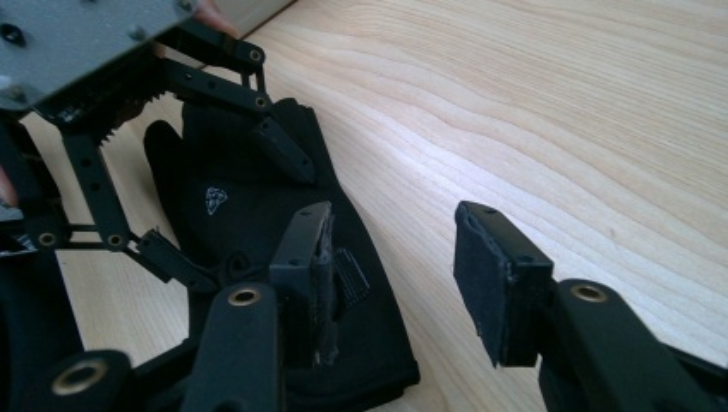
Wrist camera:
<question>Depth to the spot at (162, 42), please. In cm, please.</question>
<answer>Looks like 16 centimetres.</answer>
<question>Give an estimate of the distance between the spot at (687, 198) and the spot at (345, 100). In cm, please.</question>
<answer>Around 19 centimetres, point to point.</answer>
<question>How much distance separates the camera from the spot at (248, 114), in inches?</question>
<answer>It's roughly 8 inches from the lens.</answer>
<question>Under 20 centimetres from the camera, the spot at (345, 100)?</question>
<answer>no</answer>
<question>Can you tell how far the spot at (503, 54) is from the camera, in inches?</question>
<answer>9 inches, roughly.</answer>
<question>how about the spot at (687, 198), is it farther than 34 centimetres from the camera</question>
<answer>no</answer>
